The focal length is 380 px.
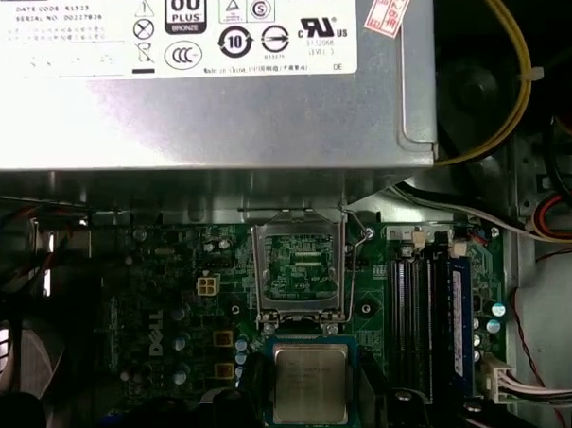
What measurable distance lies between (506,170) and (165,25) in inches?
8.55

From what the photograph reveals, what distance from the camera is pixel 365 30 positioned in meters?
0.08

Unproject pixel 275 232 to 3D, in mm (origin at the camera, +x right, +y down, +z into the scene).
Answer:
(-5, 10, 198)

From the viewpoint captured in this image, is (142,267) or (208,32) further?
(142,267)

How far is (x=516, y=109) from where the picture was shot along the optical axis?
0.507 feet

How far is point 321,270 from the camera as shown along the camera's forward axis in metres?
0.22

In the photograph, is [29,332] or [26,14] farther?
[29,332]

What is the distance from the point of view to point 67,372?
158 millimetres

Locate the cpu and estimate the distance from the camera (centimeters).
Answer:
(310, 384), 14.9 centimeters

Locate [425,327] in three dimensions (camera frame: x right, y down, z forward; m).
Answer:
(0.079, 0.064, 0.209)

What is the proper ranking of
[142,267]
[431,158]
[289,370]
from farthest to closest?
[142,267] → [289,370] → [431,158]

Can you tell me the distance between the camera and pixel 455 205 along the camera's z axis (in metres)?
0.21

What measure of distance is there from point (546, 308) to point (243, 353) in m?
0.18

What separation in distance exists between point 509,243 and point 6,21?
0.806ft

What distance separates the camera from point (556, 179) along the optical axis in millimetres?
158

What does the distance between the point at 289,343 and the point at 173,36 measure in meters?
0.12

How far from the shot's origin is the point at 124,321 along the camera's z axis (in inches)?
8.53

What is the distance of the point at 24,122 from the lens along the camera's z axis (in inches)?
3.07
